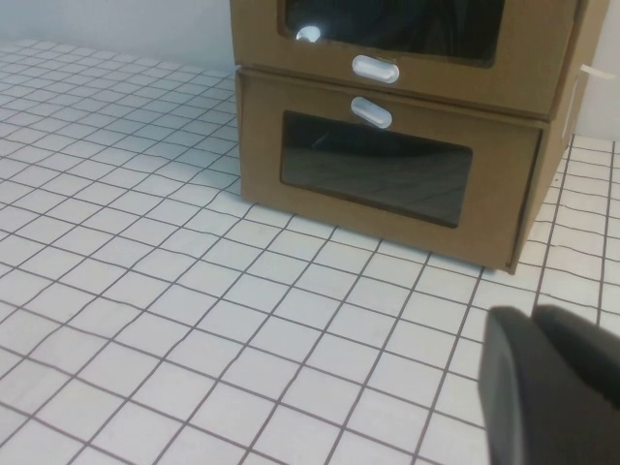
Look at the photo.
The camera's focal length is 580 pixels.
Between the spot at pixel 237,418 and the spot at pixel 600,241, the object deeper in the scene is the spot at pixel 600,241.
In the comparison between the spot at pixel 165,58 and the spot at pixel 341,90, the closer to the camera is the spot at pixel 341,90.
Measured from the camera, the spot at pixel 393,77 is 0.460 m away.
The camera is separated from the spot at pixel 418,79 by 0.454 m.
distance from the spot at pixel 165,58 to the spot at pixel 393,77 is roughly 0.697 m
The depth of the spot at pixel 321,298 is 0.494 m.
